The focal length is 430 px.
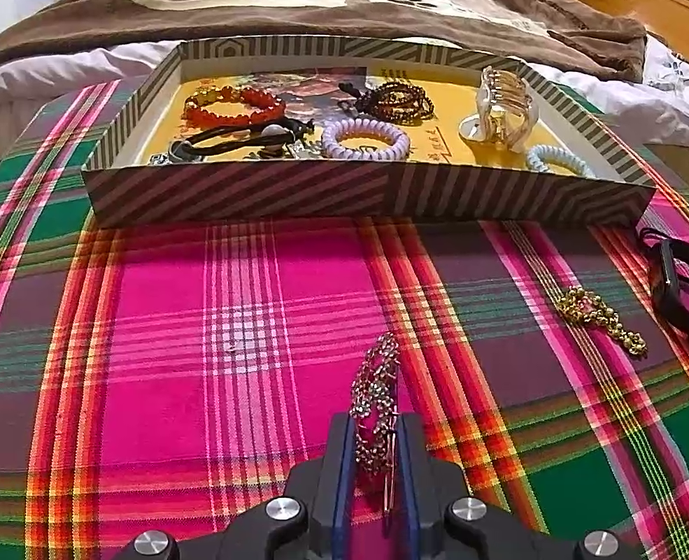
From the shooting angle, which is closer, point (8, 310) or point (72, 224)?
point (8, 310)

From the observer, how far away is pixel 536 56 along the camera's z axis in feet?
2.50

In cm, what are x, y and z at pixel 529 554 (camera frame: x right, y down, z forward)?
(3.2, 4.8, 5.9)

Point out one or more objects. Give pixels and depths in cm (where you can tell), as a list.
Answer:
- striped cardboard tray (370, 195): 20.2 cm
- red bead bracelet (237, 104)
- gold bead chain (601, 317)
- sparkly rhinestone hair clip (378, 384): 13.6 cm

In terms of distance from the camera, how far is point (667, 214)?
0.26 meters

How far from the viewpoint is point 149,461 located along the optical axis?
120 millimetres

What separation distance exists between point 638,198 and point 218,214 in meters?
0.24

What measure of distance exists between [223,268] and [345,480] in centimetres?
12.0

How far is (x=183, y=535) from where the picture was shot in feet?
0.34

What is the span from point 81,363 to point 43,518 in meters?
0.06

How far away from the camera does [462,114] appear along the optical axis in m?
0.32

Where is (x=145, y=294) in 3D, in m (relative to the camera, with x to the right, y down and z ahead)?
(-0.084, 0.005, 0.169)

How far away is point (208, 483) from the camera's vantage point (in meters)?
0.12

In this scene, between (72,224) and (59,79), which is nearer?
(72,224)

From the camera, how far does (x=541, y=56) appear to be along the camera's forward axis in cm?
76.6

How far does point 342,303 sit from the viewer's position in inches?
6.84

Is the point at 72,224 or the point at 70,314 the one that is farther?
the point at 72,224

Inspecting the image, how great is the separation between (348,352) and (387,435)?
4.1 centimetres
